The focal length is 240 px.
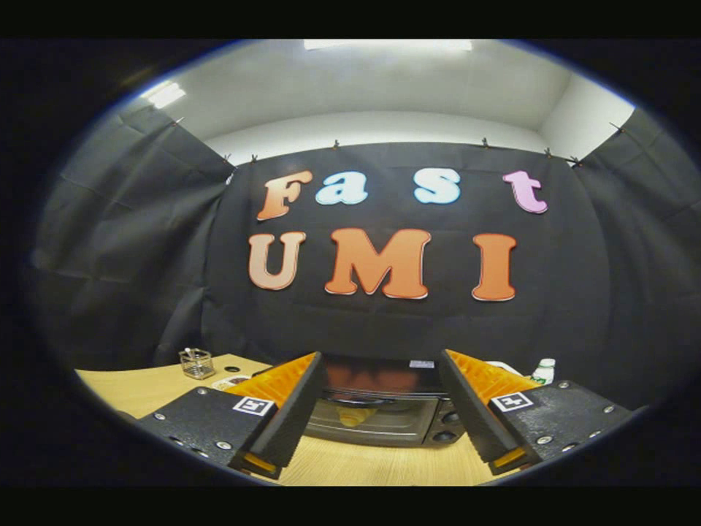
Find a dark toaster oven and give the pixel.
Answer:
(380, 410)

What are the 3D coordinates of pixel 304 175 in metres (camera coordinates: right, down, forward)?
(-0.238, -0.494, 1.083)

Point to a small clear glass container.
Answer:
(196, 363)

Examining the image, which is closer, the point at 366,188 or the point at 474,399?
the point at 474,399

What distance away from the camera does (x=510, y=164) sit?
30.83 inches

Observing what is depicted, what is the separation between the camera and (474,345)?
677 millimetres

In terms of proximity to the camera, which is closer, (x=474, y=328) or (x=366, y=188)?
(x=474, y=328)

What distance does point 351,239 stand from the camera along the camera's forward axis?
89.7cm

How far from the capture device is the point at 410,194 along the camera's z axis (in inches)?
34.39

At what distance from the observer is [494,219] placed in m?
0.750

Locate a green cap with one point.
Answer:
(545, 371)

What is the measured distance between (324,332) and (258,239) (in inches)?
22.86

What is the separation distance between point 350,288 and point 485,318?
19.68 inches

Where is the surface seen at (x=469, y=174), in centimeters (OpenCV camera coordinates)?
(47.9, -42.7, 82.3)

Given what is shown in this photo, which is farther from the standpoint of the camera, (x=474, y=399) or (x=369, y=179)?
(x=369, y=179)

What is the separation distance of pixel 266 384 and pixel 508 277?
836 mm

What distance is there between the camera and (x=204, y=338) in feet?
3.410

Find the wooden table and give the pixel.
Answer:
[148,390]

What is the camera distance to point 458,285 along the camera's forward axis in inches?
29.00

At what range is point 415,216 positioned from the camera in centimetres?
84.5

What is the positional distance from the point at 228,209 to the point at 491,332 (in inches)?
56.12
